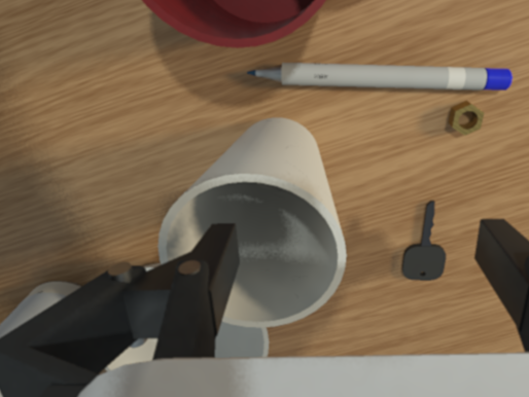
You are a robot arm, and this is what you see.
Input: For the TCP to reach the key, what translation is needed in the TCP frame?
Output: right: 0.059 m, down: 0.092 m, forward: 0.122 m
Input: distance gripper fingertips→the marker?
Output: ~0.117 m
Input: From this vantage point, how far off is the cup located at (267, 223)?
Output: ~0.211 m
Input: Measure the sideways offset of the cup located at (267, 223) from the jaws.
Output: left: 0.039 m
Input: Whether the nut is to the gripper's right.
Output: yes
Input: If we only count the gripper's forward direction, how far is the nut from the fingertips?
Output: ~0.119 m
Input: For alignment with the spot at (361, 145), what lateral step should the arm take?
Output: right: 0.015 m
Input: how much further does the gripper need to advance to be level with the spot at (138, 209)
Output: ~0.127 m
